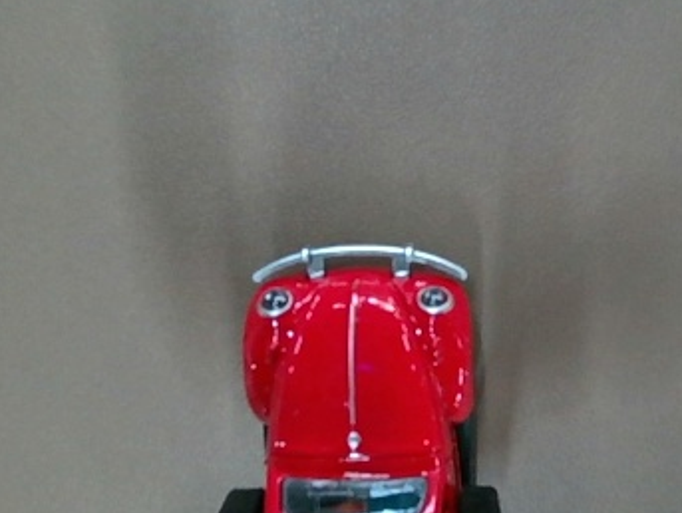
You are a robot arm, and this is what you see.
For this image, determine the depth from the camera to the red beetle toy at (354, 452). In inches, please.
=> roughly 5.5 inches
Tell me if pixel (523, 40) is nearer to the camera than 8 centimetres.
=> no
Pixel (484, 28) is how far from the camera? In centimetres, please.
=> roughly 15.0 centimetres
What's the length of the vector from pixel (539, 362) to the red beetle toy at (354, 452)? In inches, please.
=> roughly 1.9 inches
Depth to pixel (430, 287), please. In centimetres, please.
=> roughly 14.9 centimetres
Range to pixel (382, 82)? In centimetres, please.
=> roughly 15.4 centimetres
